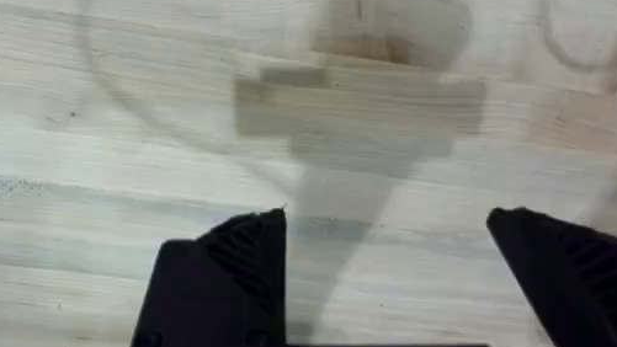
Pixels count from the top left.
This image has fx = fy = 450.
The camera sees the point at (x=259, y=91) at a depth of 346mm.
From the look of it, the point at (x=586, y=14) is 335mm from the camera.
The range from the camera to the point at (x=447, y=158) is 375mm.
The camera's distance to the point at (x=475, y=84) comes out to 351mm.
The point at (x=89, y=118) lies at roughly 348mm from the camera.
